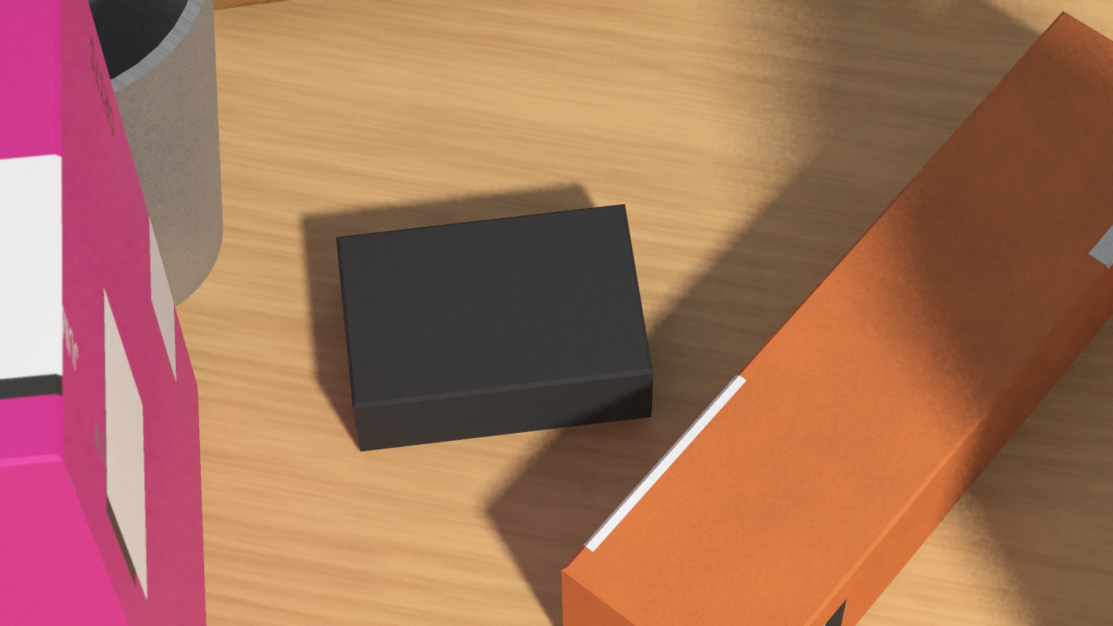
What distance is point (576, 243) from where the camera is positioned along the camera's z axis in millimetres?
558

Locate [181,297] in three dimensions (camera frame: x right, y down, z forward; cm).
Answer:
(-8.4, -0.3, 57.5)

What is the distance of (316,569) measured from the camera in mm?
544

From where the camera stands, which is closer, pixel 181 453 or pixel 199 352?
pixel 181 453

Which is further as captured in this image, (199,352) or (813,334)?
(199,352)

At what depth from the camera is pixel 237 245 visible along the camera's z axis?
1.917 feet

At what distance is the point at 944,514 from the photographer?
1.785 feet

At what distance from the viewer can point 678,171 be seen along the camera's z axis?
0.592m

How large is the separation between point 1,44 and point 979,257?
221mm

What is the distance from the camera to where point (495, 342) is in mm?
546

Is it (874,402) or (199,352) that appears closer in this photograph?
(874,402)

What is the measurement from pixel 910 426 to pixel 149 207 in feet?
0.533

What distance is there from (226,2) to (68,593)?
0.229 meters

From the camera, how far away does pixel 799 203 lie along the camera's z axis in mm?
588

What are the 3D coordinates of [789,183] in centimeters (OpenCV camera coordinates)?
(5.3, -3.0, 59.0)

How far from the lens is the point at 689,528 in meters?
0.505

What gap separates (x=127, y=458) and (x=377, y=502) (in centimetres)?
11.9

